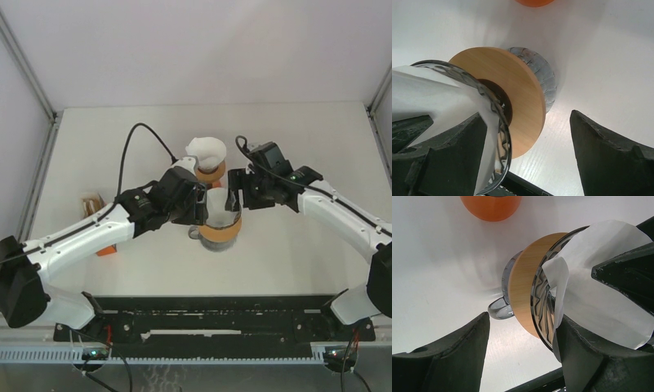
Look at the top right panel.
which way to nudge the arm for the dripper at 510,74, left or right left
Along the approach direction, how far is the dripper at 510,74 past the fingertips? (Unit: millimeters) approximately 39 millimeters
